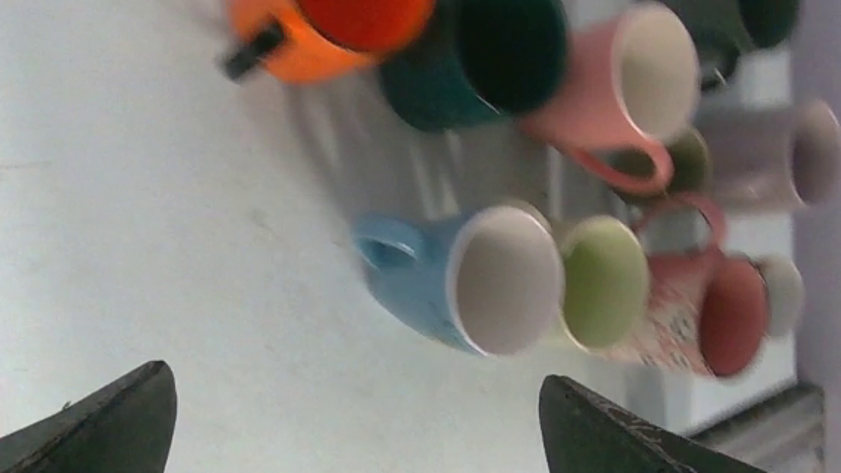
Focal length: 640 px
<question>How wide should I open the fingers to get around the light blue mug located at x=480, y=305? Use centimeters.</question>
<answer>Roughly 7.1 centimeters.</answer>
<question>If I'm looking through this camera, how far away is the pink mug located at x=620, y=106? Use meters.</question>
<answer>Roughly 0.378 meters.</answer>
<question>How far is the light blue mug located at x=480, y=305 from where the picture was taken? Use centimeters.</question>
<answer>Roughly 38.6 centimeters.</answer>
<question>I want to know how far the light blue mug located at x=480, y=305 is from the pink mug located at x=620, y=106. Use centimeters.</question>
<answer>Roughly 14.5 centimeters.</answer>
